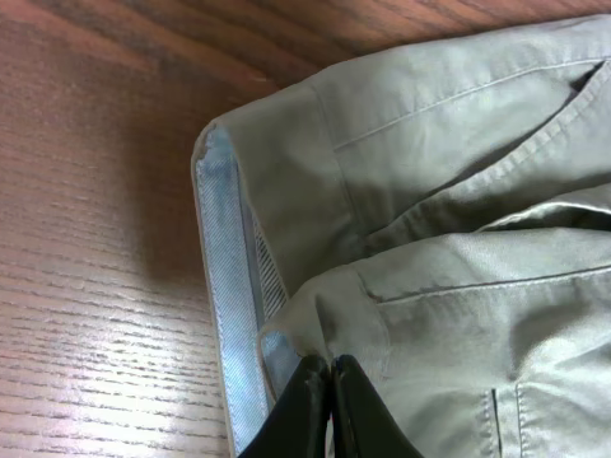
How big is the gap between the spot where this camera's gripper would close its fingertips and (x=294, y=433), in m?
0.036

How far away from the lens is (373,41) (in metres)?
0.169

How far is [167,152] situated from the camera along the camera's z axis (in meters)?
0.153

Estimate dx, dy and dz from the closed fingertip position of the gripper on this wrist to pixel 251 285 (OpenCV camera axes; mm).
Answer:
(-25, -13, 61)

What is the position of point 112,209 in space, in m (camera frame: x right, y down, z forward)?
(-0.068, -0.007, 0.150)

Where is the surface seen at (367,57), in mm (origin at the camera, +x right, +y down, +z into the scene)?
(23, -64, 153)

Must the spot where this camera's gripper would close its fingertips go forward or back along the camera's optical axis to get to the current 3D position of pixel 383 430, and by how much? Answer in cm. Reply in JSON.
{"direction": "back", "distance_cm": 3.6}

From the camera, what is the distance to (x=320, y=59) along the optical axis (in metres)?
0.164

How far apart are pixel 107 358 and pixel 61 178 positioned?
66mm

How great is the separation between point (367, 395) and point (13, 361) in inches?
5.31

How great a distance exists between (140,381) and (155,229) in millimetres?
57

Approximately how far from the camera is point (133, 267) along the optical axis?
0.504 feet

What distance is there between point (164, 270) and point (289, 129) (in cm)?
6.9

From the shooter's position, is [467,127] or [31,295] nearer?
[31,295]

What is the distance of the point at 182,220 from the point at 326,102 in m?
0.068

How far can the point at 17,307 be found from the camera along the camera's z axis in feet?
0.477

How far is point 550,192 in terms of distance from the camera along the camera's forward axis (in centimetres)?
17.1

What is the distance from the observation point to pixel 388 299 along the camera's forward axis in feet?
0.492

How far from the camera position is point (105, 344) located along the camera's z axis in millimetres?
153

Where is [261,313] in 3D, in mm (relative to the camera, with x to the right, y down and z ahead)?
(-16, 32, 158)

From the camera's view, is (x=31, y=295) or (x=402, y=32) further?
(x=402, y=32)

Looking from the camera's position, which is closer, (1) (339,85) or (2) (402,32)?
(1) (339,85)

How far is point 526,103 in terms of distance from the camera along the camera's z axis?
0.171m

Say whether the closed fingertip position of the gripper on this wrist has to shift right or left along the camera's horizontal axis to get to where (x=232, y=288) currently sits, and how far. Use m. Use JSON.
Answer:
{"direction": "left", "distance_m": 0.032}

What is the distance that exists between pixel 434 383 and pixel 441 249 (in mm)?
52
